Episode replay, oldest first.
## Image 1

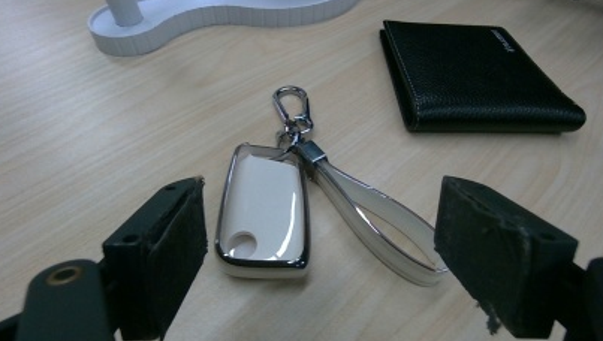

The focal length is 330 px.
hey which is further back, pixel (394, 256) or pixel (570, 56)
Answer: pixel (570, 56)
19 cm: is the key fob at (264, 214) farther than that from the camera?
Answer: No.
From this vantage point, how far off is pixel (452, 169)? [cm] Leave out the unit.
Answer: 18.0
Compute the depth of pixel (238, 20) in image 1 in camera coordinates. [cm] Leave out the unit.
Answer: 26.4
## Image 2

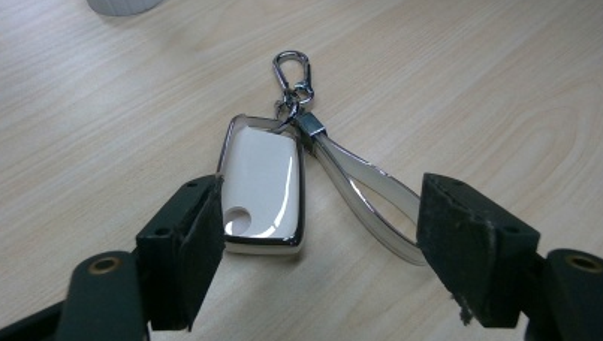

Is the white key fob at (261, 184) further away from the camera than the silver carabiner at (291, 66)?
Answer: No.
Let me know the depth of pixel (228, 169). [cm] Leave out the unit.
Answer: 14.9
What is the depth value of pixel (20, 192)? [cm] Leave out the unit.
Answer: 15.5
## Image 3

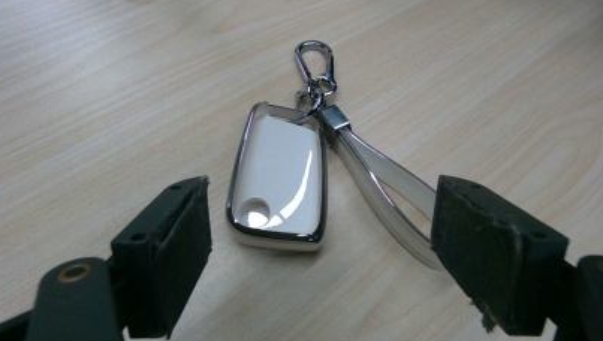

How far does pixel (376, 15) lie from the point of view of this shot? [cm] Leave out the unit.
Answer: 21.8
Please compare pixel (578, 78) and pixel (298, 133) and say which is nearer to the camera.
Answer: pixel (298, 133)
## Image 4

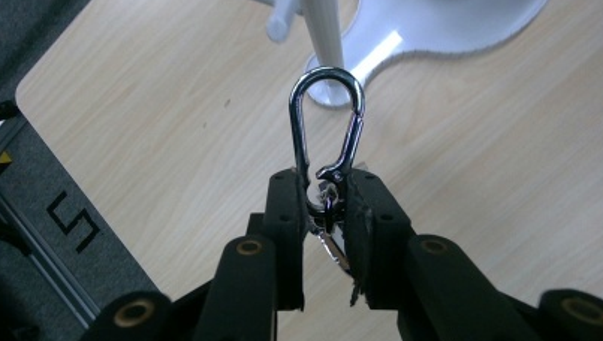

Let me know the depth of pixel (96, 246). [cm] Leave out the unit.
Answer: 115.2
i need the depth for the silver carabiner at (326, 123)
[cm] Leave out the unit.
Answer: 31.8
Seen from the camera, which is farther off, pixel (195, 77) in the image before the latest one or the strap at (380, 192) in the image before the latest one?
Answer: pixel (195, 77) in the image before the latest one
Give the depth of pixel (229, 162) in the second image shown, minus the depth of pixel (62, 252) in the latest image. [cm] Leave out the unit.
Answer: -102.4
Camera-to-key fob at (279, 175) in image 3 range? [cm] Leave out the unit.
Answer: 14.0
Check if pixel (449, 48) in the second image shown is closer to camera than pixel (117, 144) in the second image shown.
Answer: No.
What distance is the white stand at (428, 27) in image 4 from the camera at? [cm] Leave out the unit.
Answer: 29.1
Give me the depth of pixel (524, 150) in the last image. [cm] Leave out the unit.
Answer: 28.8
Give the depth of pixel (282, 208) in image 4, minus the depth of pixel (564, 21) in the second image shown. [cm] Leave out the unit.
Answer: -14.2
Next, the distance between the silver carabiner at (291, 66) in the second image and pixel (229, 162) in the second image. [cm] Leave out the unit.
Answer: 8.2
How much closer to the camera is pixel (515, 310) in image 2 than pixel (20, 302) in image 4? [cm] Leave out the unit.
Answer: 112.6
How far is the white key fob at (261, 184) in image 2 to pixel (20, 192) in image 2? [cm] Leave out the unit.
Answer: 11.9
